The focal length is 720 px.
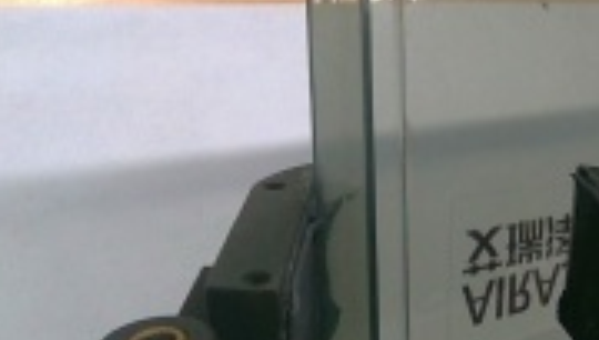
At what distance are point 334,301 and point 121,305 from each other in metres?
0.058

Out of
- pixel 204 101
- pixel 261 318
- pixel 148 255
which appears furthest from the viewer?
pixel 204 101

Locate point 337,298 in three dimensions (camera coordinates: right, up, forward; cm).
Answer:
(0.5, -1.7, 9.4)

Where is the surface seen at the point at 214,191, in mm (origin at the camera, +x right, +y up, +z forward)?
(-18, -5, 160)

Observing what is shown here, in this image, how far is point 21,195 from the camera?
0.144m

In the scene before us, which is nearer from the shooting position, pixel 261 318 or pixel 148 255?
pixel 261 318

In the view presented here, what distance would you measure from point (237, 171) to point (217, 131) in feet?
0.038

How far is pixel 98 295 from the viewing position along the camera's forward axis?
0.138 meters

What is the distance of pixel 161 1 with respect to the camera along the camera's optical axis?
221mm

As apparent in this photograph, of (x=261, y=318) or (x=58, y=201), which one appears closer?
(x=261, y=318)

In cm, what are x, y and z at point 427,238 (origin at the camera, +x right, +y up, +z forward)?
(1.9, -1.0, 10.3)

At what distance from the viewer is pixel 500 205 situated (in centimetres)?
11.2

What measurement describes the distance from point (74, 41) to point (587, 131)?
113 millimetres

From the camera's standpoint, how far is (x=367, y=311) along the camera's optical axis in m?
0.092

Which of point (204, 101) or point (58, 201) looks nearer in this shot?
point (58, 201)

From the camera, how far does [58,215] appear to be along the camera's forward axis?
0.145 m

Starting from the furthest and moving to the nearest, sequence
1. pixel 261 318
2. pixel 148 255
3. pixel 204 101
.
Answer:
pixel 204 101 > pixel 148 255 > pixel 261 318

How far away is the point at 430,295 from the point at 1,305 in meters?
0.076

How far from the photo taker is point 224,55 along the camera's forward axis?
18.6 centimetres

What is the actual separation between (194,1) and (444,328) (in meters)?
0.152

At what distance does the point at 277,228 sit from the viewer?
0.287 feet

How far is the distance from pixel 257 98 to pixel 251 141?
0.014m

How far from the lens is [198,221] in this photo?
0.155m
